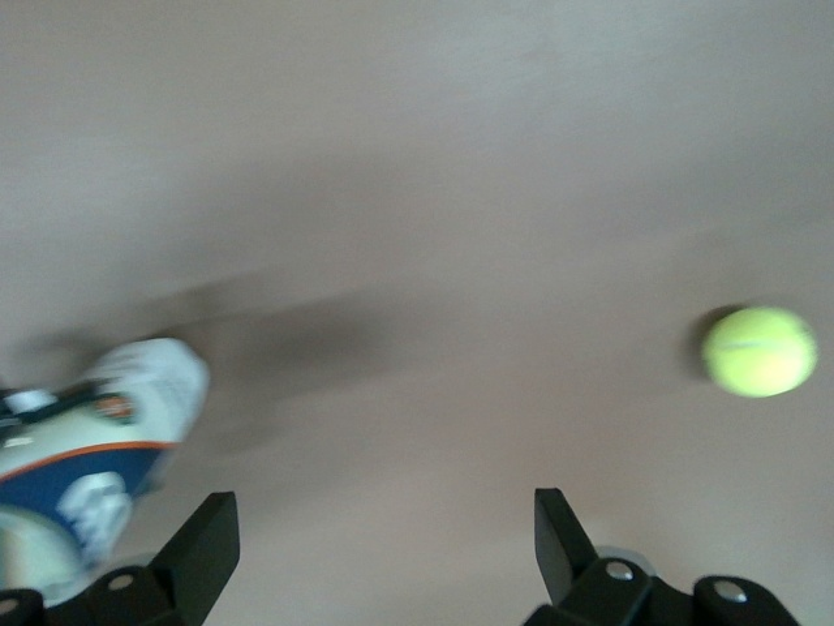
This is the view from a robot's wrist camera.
gripper line-up move for the tennis ball = 27 cm right, then 1 cm up
distance camera to the tennis ball = 37 cm
